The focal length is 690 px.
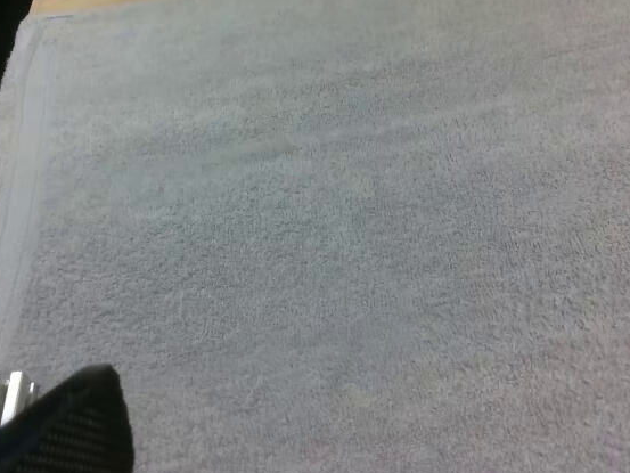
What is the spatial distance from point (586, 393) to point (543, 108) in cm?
17.9

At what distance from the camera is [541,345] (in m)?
0.315

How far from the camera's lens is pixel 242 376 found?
0.330 m

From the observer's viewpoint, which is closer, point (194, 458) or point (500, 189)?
point (194, 458)

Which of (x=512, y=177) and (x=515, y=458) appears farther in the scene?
(x=512, y=177)

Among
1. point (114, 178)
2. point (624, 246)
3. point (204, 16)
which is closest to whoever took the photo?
point (624, 246)

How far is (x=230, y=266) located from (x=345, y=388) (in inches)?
3.79

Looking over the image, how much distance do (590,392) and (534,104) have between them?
0.183 meters

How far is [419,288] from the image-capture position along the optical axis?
0.344 meters

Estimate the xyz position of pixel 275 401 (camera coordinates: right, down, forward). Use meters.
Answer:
(-0.018, 0.076, 0.319)

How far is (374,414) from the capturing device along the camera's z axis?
307 millimetres

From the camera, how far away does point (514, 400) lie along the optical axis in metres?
0.301

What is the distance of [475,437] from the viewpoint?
11.54 inches

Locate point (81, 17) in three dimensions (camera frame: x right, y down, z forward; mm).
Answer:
(-177, -167, 541)

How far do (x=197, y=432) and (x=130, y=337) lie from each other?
66 mm

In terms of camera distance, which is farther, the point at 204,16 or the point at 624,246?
the point at 204,16

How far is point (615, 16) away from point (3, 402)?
41.6 centimetres

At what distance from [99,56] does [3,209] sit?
14.1 centimetres

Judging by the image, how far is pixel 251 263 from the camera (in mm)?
370

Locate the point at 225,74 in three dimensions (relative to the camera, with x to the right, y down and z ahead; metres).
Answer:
(-0.060, -0.109, 0.471)

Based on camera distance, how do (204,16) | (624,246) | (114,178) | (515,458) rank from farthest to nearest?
(204,16)
(114,178)
(624,246)
(515,458)

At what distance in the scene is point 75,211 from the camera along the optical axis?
1.363 feet

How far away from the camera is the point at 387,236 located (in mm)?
367
